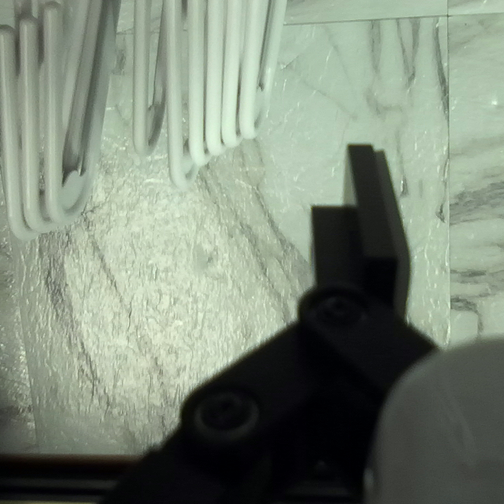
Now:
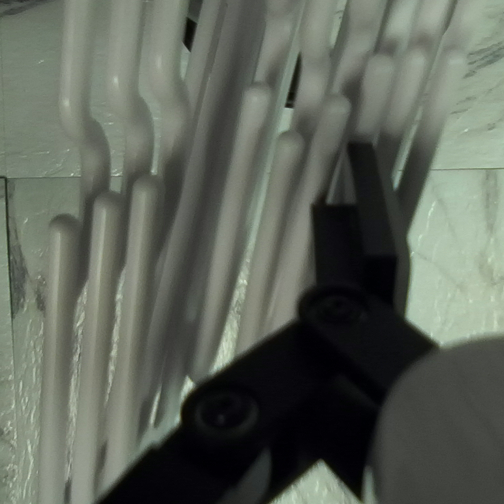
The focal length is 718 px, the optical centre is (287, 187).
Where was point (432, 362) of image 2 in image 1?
on the gripper
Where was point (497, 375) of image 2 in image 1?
on the gripper
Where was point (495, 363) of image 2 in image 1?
on the gripper
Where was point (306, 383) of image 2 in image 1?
on the gripper
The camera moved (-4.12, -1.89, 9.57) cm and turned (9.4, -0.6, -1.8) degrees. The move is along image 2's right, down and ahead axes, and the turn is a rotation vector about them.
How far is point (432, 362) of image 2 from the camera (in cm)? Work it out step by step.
In image 1: it moves with the camera, so can't triangulate
Estimated depth ≈ 8.2 cm
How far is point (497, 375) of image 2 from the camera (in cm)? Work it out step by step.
In image 1: it moves with the camera, so can't triangulate
Estimated depth ≈ 7.9 cm
